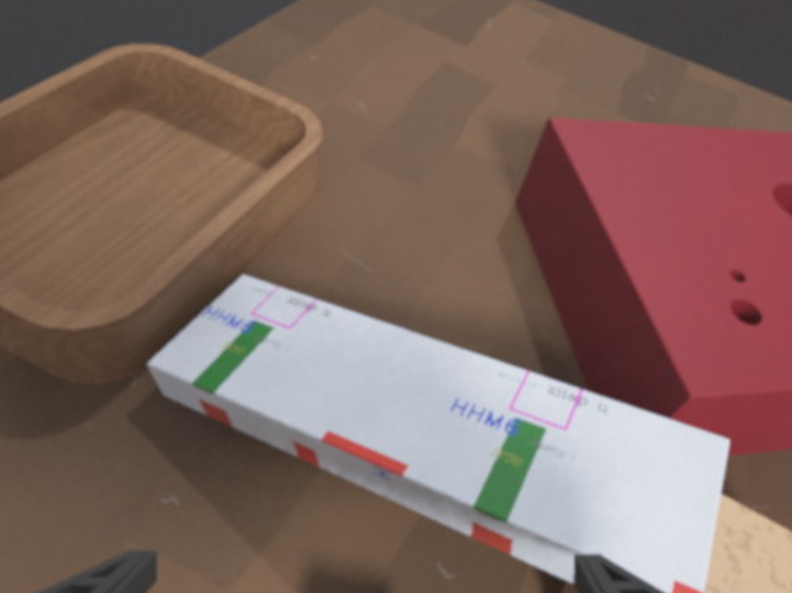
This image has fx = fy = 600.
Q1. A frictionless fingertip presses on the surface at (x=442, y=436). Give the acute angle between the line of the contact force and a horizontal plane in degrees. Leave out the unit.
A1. 75

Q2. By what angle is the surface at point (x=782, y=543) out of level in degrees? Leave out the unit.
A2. 0

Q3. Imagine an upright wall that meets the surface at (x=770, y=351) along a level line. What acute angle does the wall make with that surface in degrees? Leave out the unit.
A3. 90

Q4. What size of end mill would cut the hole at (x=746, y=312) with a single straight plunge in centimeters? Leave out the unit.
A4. 1.2

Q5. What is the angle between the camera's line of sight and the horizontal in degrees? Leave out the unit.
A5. 50

